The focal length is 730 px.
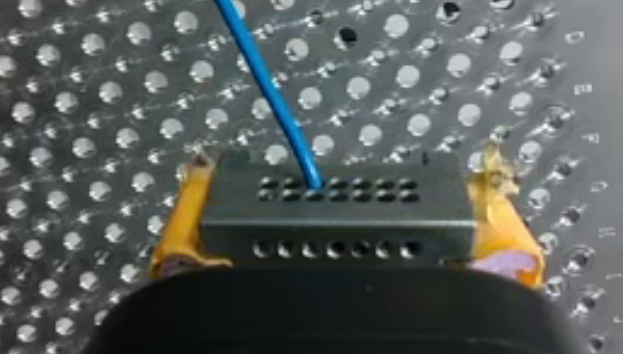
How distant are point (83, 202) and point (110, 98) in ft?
0.156

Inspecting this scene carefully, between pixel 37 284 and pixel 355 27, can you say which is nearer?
pixel 355 27

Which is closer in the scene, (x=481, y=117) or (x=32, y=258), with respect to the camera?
(x=481, y=117)

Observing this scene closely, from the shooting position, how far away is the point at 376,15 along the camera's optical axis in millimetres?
298

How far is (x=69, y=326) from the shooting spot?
0.342 meters

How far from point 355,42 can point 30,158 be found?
14.7cm

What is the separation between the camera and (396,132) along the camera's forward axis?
312 mm

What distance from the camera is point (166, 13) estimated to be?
0.973 ft

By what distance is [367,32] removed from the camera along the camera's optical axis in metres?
0.301

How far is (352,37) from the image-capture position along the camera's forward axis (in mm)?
303

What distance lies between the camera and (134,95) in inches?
12.20

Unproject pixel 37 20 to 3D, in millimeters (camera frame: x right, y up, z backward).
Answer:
(-111, 63, -300)

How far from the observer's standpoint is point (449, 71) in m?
0.301

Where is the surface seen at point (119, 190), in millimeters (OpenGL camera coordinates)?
(-82, -6, -319)

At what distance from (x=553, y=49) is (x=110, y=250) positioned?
8.05 inches

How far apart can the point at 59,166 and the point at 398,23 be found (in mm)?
157

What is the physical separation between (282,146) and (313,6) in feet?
0.195

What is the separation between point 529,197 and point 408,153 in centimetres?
5.6

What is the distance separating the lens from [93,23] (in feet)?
0.980

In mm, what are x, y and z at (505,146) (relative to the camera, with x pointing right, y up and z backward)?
(82, 13, -306)
